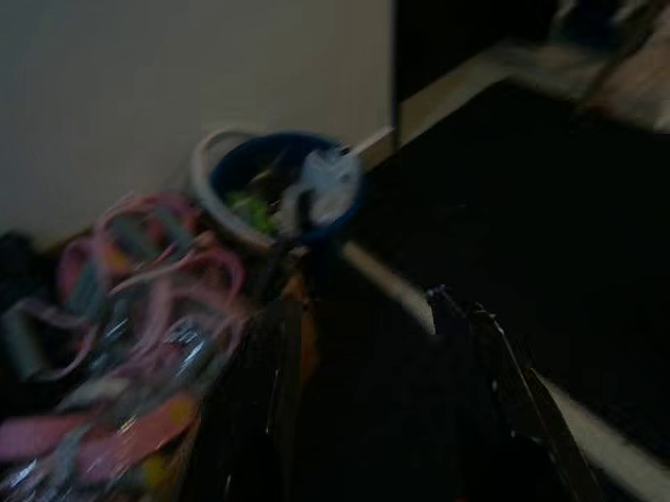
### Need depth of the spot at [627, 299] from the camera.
around 89.5 cm

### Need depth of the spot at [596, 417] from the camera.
around 76.2 cm

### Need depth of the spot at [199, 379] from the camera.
around 54.7 cm

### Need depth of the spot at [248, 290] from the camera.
around 64.6 cm

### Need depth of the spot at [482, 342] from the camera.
around 8.1 cm

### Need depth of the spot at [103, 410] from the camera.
around 50.9 cm

